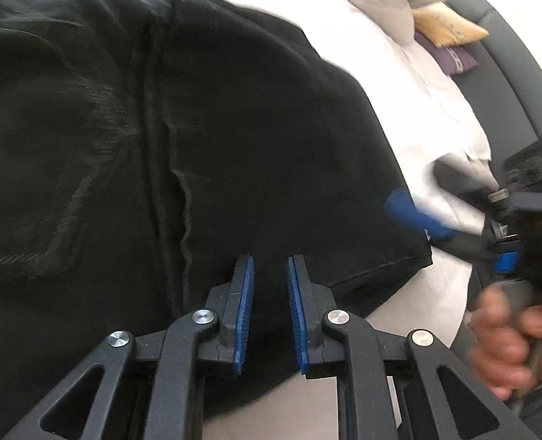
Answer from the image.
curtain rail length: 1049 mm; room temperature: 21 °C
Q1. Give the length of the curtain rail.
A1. 1049 mm

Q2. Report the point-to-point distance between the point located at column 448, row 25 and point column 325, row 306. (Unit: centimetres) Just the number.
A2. 173.7

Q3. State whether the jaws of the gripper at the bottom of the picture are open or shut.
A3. Open

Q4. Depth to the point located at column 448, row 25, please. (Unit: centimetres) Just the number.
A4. 101.2

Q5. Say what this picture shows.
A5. It shows a gripper with blue-lined jaws over a black garment on a white surface, with another gripper and a hand at the right.

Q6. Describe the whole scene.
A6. A black piece of clothing with visible seams lies on a white, bed-like surface. A dark gripper with blue-lined fingers reaches in from the bottom, and a hand with a similar blurry gripper is at the right. A few cushions, including a yellow one and a purple one, are in the background near the top right.

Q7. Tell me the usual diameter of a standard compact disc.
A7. A standard compact disc is 120 mm in diameter.

